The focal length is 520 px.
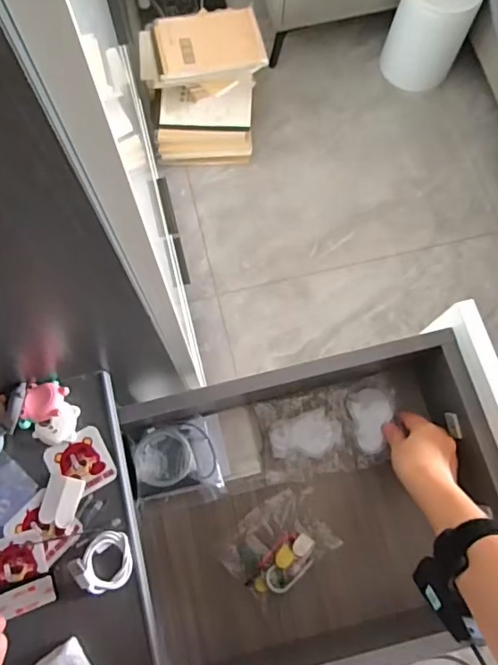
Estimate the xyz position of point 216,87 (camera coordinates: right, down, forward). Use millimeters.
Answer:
(-80, -592, 1243)

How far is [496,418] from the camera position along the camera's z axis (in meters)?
0.514

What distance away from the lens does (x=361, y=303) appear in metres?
1.268

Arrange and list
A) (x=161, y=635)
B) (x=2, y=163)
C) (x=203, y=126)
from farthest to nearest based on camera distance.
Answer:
(x=203, y=126) > (x=161, y=635) > (x=2, y=163)

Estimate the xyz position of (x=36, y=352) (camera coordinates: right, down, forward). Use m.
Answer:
(-0.196, 0.018, 0.462)

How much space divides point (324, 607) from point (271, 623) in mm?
60

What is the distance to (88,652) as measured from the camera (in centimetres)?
41.7

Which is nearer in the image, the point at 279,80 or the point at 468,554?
the point at 468,554

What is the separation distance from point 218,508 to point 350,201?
3.186 feet

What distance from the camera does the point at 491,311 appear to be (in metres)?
1.260

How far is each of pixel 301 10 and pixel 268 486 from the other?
3.736 feet

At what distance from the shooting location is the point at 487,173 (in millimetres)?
1331

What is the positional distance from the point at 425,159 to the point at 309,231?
1.182 ft

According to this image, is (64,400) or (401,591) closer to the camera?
(64,400)

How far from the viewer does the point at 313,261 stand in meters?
1.288

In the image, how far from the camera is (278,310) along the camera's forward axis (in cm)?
125.4

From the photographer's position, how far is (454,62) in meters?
1.353

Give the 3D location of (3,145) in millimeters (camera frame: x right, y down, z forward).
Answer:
(-92, -70, 187)

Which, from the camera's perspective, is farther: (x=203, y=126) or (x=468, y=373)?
(x=203, y=126)

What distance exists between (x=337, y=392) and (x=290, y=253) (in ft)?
2.413

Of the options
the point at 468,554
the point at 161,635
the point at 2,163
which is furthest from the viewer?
the point at 161,635

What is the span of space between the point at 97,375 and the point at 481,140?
1.248m

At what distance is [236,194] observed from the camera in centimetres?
132.5
